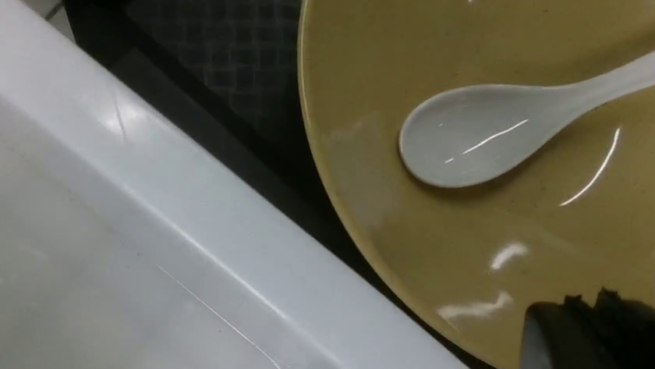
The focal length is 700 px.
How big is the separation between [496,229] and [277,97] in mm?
112

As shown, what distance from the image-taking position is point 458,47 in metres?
0.31

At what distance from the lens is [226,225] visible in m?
0.17

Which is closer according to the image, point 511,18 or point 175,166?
point 175,166

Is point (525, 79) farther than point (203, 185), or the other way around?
point (525, 79)

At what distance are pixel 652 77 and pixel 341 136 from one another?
13.6 cm

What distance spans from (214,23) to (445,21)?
0.334 ft

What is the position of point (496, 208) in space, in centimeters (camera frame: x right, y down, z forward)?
(7.4, 1.1, 30.8)

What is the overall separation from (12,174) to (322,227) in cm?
13.0

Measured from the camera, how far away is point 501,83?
1.037ft

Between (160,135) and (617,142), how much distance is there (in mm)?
220

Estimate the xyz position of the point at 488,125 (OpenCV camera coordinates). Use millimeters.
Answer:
(70, -26, 309)

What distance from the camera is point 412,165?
0.30 meters

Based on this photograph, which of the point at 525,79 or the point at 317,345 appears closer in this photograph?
the point at 317,345

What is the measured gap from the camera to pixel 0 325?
285mm

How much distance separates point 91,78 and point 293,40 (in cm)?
15.9

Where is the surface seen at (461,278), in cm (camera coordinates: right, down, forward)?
(5.2, 3.7, 27.4)

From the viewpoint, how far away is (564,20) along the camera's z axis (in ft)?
1.03

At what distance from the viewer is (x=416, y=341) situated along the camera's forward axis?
17.1cm

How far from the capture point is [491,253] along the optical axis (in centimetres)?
29.2

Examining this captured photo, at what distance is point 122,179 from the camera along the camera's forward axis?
17.0 cm
